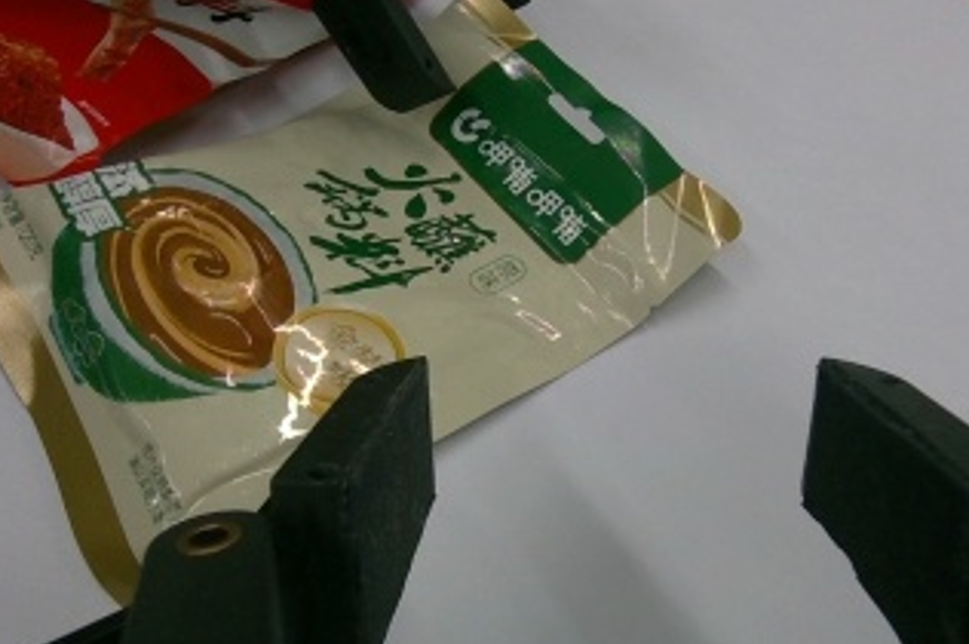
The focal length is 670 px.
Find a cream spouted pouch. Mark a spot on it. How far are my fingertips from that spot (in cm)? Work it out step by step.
Where the fingertips would meet: pixel (615, 400), depth ~ 11.2 cm
Cream spouted pouch: pixel (467, 231), depth ~ 19.3 cm
Ahead = object depth - fingertip depth = 19.3 - 11.2 = 8.1 cm
Right of the fingertips ~ -3.6 cm
Down from the fingertips ~ -4.4 cm
Total distance = sqrt(ahead**2 + right**2 + down**2) = sqrt(8.1**2 + (-3.6)**2 + (-4.4)**2) = 9.9 cm
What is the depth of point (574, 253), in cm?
19.5
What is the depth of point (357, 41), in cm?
18.7
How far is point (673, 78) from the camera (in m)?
0.27
